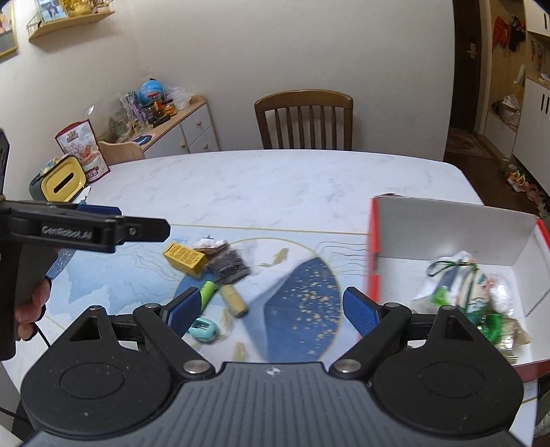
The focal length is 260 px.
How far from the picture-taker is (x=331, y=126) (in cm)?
111.5

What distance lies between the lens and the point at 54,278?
0.430m

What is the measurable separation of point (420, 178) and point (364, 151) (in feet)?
2.791

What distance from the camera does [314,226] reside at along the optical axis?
434 millimetres

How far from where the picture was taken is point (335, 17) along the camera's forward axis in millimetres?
827

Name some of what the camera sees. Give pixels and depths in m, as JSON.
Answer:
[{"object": "green tube", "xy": [208, 292], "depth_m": 0.350}, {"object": "white wrapper", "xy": [210, 244], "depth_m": 0.394}, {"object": "yellow carton", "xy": [185, 259], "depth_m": 0.379}, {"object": "tabletop", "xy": [275, 186], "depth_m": 0.541}, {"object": "blue mat", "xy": [296, 292], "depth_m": 0.344}, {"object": "dark packet", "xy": [229, 266], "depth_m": 0.363}]

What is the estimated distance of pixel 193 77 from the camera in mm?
1148

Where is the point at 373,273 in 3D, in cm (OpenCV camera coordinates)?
(9.6, 4.2, 22.8)

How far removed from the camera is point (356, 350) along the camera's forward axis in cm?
6.3

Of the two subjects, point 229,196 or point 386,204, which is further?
point 229,196

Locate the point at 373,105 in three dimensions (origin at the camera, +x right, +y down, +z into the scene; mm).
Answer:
(495, -606, 1089)

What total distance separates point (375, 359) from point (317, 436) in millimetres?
31

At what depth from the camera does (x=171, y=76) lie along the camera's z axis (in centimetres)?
115.0

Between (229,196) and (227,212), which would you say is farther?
(229,196)

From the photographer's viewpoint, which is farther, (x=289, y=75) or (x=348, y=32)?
(x=289, y=75)

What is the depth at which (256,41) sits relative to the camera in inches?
38.46

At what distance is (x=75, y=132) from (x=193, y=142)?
1.946ft

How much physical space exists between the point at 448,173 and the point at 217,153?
2.035 feet
